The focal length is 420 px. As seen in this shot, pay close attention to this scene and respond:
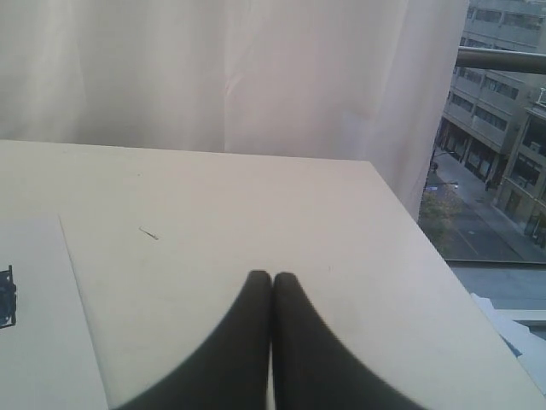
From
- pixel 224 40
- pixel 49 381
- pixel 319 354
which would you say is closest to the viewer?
pixel 319 354

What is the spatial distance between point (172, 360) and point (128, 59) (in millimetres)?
742

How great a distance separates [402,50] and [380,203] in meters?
0.309

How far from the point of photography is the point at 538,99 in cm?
212.2

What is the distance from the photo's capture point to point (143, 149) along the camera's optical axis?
74.4cm

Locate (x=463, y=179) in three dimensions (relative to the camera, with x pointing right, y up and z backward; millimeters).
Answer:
(1177, 45, -2599)

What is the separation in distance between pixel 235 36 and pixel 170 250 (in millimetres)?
409

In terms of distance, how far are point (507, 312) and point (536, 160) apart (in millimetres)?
1028

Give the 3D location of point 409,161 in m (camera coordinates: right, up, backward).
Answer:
(0.285, 0.052, -0.869)

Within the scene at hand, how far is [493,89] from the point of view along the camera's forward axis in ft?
7.851

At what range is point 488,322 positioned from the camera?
0.404 m

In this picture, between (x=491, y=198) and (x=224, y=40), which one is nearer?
(x=224, y=40)

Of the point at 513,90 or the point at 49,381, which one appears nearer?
the point at 49,381

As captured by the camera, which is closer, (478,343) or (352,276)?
(478,343)

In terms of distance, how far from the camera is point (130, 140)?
79.2 centimetres

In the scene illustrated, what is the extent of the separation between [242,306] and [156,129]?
0.741 meters

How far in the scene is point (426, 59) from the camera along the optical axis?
766 millimetres

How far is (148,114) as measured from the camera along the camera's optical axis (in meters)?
0.772

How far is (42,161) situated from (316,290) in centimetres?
49.4

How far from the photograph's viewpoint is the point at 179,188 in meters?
0.618

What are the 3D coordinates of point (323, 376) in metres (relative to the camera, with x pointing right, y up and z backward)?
(0.008, -0.028, -0.064)

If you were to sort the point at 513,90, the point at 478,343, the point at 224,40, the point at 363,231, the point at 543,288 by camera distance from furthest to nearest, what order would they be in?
the point at 513,90, the point at 543,288, the point at 224,40, the point at 363,231, the point at 478,343

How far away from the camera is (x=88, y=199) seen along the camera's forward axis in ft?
1.882
